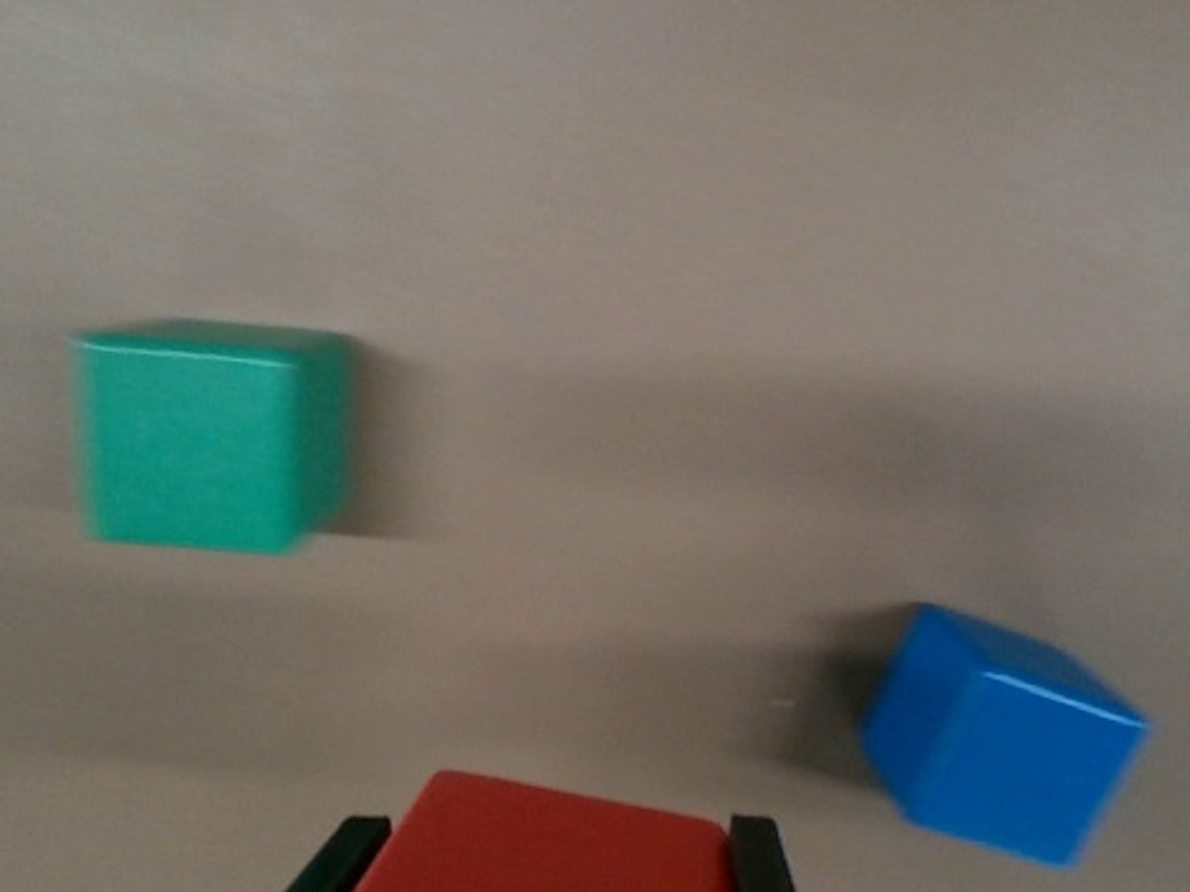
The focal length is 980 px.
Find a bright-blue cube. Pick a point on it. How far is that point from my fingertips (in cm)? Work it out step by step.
Where the fingertips would meet: at (563, 867), depth: about 16.4 cm
Bright-blue cube: at (1001, 746), depth: about 25.3 cm
Forward = object depth - fingertip depth = 25.3 - 16.4 = 8.9 cm
Right of the fingertips: about 10.8 cm
Down from the fingertips: about 0.1 cm
Straight-line distance = sqrt(forward^2 + right^2 + down^2) = sqrt(8.9^2 + 10.8^2 + 0.1^2) = 14.0 cm
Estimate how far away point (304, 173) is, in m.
0.26
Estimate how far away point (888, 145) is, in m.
0.26
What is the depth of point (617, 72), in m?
0.25
